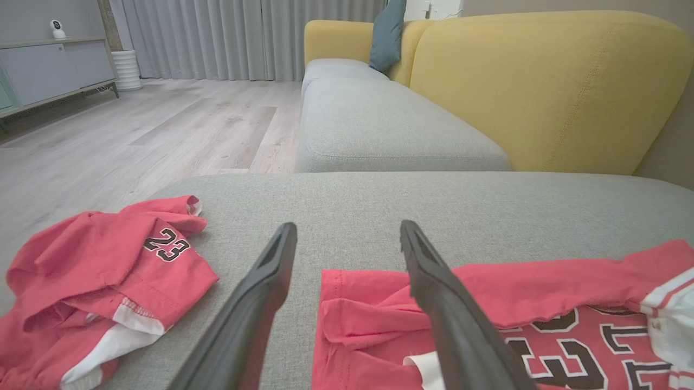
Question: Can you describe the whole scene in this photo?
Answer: Two dark gripper fingers point over a grey upholstered seat where red clothing with white trim lies crumpled. The sofa has a yellow back, and behind it are a light wood floor, grey curtains and a low cabinet.

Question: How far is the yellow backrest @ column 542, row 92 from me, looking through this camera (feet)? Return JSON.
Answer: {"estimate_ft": 2.1}

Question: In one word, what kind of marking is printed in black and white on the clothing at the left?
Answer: Number

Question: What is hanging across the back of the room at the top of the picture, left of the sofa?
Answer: It is a long grey curtain.

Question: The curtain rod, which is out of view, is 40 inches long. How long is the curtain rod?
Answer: 40 inches long

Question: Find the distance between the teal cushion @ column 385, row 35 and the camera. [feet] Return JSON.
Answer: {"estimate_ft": 5.6}

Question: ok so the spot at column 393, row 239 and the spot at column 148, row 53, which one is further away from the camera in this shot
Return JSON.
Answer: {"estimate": "spot at column 148, row 53"}

